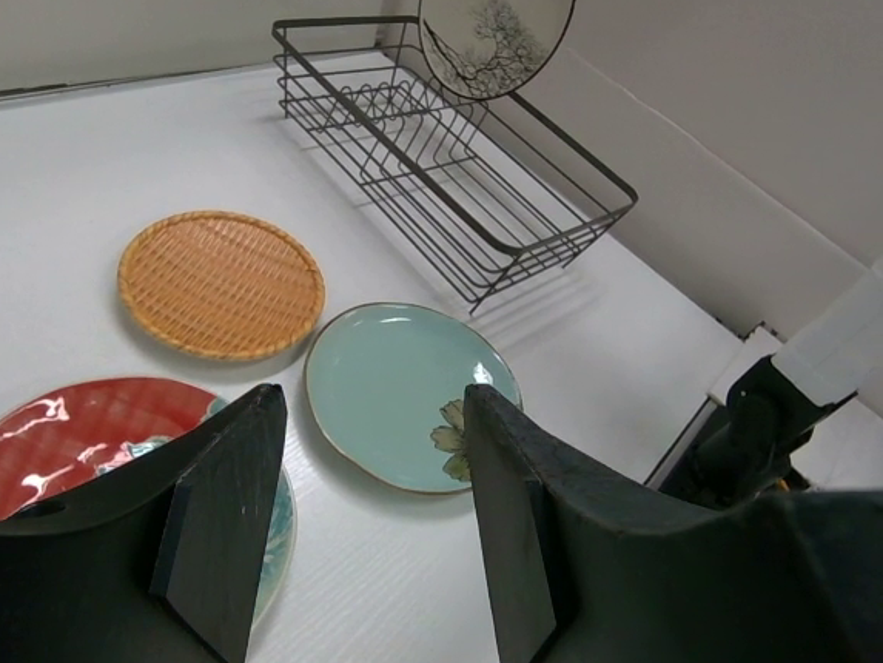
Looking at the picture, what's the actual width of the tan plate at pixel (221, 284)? Approximately 174 mm.
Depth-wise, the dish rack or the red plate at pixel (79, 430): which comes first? The red plate.
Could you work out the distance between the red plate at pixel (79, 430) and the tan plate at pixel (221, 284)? Approximately 183 mm.
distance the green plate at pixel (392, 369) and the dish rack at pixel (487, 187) Approximately 372 mm.
